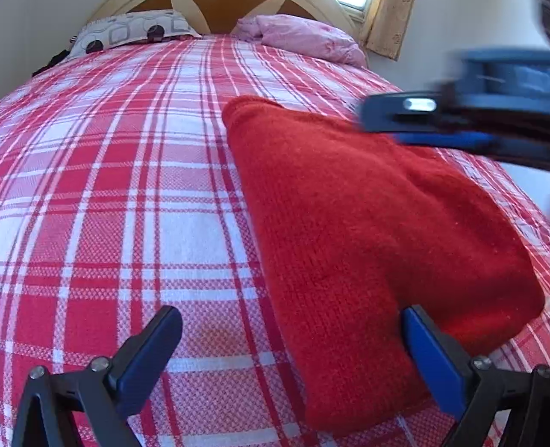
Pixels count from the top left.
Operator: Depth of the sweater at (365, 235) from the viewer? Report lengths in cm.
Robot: 11.4 cm
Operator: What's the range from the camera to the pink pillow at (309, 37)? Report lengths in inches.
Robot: 36.3 in
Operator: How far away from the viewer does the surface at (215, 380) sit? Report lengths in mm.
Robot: 102 mm
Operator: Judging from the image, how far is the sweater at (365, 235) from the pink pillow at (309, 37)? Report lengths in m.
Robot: 1.154 m
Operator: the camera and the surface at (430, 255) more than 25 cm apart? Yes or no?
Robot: No
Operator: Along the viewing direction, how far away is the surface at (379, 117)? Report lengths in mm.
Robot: 101 mm
